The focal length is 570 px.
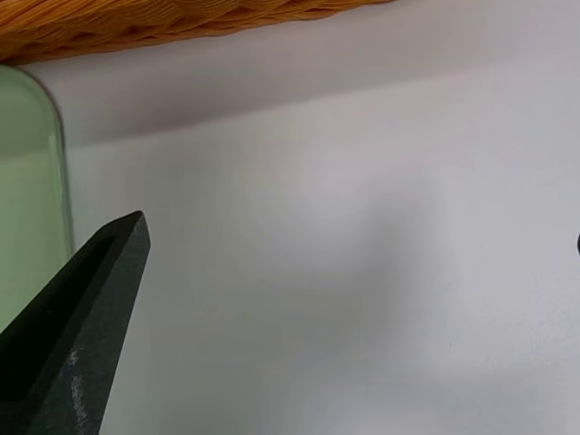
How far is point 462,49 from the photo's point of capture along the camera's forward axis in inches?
10.59

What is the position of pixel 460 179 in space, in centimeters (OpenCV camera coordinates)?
(7.6, -1.7, 25.1)

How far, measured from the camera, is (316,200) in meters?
0.256

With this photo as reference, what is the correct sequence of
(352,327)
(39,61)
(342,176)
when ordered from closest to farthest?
(352,327)
(342,176)
(39,61)

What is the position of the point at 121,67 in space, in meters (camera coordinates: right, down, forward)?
(-0.083, -0.073, 0.287)

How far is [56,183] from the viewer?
271mm

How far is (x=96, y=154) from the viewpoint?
0.904ft

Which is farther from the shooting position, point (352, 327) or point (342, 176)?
point (342, 176)

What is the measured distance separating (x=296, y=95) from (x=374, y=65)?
1.56 inches

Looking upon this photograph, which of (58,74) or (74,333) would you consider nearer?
(74,333)

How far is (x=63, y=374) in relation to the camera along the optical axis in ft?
0.274

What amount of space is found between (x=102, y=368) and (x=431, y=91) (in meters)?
0.210

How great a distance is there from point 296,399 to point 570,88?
0.186m

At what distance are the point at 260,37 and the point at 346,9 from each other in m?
0.044

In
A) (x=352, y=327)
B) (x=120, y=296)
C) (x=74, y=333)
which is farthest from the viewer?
(x=352, y=327)

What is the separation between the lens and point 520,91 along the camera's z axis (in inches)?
10.22

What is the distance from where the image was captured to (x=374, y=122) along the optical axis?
264mm

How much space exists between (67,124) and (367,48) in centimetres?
14.9

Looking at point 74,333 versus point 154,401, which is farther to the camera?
point 154,401

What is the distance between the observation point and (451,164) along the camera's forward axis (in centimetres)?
25.4

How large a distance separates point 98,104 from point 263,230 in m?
0.105

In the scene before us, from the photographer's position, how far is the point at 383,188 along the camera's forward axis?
254 mm

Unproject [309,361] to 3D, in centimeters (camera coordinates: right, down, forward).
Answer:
(0.8, 6.1, 23.6)
